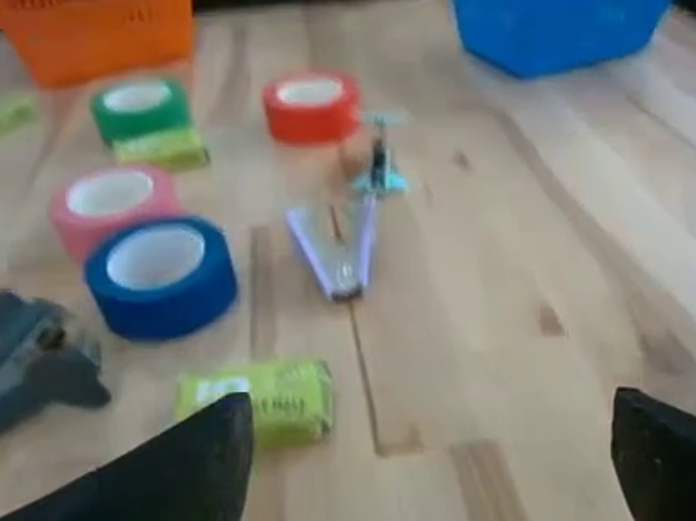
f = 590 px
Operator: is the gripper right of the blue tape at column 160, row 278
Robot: Yep.
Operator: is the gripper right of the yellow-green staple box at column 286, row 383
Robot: Yep.
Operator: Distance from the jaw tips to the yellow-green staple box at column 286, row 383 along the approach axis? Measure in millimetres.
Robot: 97 millimetres.
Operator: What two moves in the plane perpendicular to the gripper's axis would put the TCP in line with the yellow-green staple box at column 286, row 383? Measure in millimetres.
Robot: Left by 47 millimetres and down by 39 millimetres.
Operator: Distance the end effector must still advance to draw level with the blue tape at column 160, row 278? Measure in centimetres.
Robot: 14.8 centimetres.
